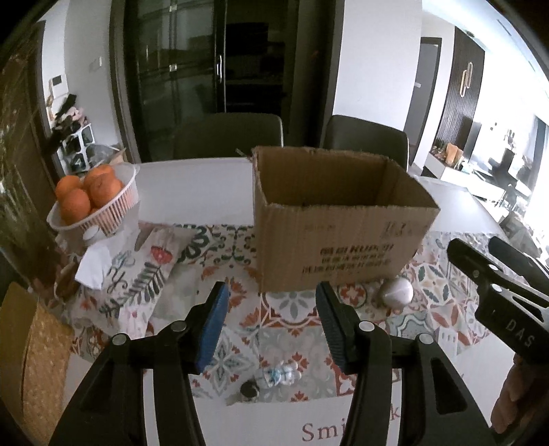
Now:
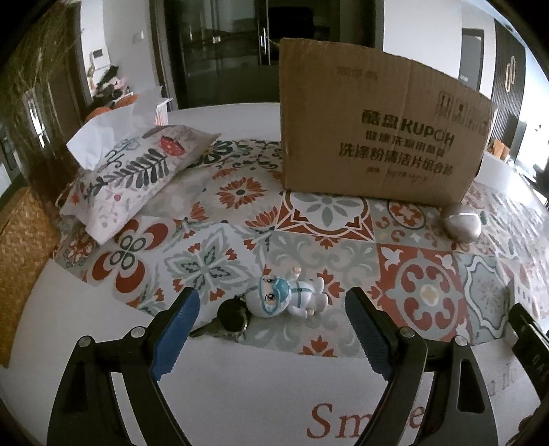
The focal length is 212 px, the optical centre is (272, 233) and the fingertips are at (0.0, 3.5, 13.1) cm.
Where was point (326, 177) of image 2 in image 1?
[291, 284]
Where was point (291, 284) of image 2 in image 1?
[279, 370]
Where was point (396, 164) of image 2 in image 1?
[344, 269]
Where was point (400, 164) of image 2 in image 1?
[348, 269]
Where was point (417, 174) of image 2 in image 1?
[361, 270]
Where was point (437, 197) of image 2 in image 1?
[379, 274]
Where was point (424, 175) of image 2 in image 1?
[367, 269]
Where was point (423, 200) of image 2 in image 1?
[367, 278]
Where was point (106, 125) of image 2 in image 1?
[102, 245]
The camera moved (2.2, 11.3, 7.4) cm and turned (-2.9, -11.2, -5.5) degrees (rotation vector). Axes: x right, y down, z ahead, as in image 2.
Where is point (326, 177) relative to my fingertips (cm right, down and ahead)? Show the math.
Same point in image 1: (291, 284)
Lens distortion: small
Corrected for the turn = (291, 284) rotated by (2.9, 11.2, 5.5) degrees = (329, 278)
Shift in y = 278 - 177 = 101 px
Pixels from centre = 278 - 233 = 45 px
Depth = (focal length * move down - pixels from centre * move ahead) / shift = (212 * 11.3 - 45 * 7.4) / 101 = (2395.6 - 333) / 101 = 2062.6 / 101 = 20.4 cm
Right of the camera ~ 5.5 cm
Down from the camera ~ -5.6 cm
From the fingertips = (right, down, depth) - fingertips = (5.5, -5.6, 20.4) - (0.0, 3.5, 13.1) = (5.5, -9.1, 7.3) cm
Between the fingers? no
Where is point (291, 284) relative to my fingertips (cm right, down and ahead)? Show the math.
Same point in image 1: (279, 370)
Lens distortion: too large to triangulate
Depth by eye ~ 12.8 cm
Right of the camera = (x - centre x) * depth / focal length = (291 - 272) * 12.8 / 212 = 1.1 cm
Down from the camera = (y - centre y) * depth / focal length = (284 - 233) * 12.8 / 212 = 3.1 cm
From the fingertips = (right, down, depth) - fingertips = (1.1, 3.1, 12.8) - (0.0, 3.5, 13.1) = (1.1, -0.4, -0.3) cm
Between the fingers? yes
